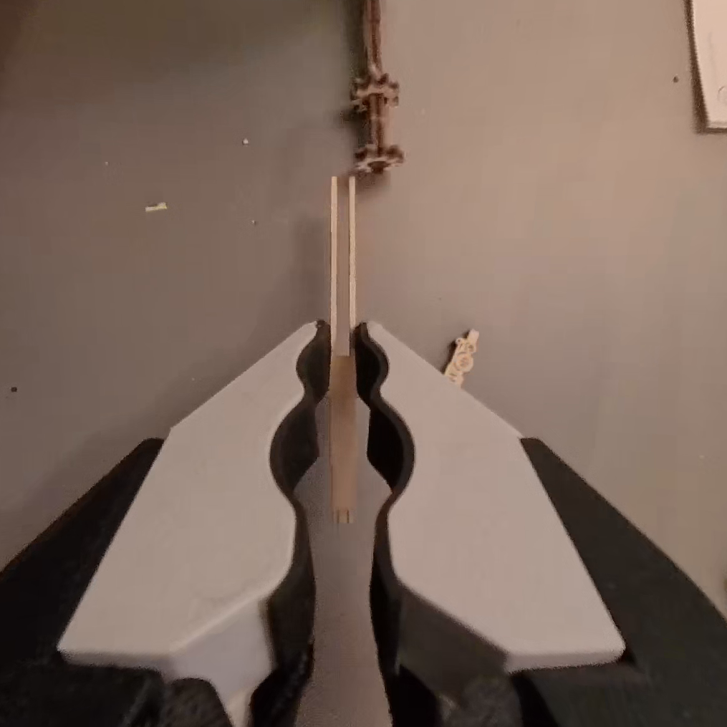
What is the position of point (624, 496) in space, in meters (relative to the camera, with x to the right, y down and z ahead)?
(0.079, 0.041, 0.176)

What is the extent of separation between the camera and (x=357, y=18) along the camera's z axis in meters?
0.181

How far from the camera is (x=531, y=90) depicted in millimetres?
186

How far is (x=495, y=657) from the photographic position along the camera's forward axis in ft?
0.207

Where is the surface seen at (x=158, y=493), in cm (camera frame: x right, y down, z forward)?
(-3.0, 1.9, 8.2)

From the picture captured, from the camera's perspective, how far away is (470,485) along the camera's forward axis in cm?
8.6

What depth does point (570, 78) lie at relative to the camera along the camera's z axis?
189mm

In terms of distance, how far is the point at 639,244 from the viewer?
186 millimetres

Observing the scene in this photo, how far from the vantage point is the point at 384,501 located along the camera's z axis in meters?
0.165

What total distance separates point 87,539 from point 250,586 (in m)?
0.024

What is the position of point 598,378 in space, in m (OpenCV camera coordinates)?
(0.071, 0.005, 0.179)

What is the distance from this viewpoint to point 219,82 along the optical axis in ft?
0.565

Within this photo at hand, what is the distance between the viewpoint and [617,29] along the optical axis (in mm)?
193
